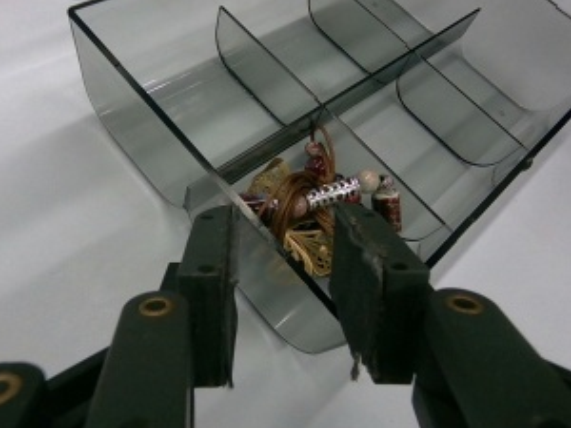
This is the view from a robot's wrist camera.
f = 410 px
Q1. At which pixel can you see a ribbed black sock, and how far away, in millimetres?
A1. not found

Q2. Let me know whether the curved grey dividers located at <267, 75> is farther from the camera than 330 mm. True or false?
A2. false

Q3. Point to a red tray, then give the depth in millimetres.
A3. no red tray in view

